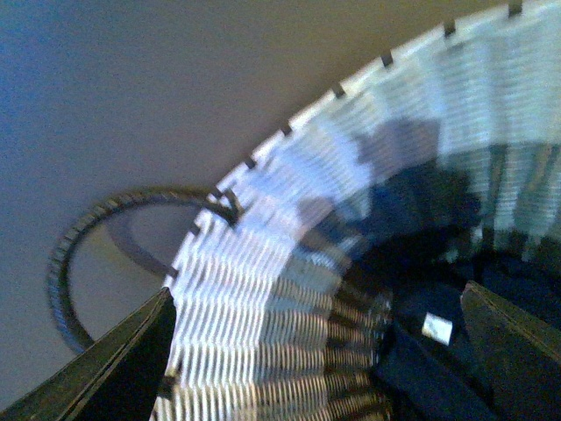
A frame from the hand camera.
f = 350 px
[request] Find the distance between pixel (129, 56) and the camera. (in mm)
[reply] 239mm
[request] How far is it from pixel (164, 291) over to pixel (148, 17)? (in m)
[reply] 0.216m
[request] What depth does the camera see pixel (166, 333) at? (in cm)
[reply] 9.3cm
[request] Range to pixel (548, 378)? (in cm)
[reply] 7.2cm
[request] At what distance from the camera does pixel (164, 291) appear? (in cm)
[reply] 9.5cm
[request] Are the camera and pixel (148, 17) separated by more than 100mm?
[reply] yes
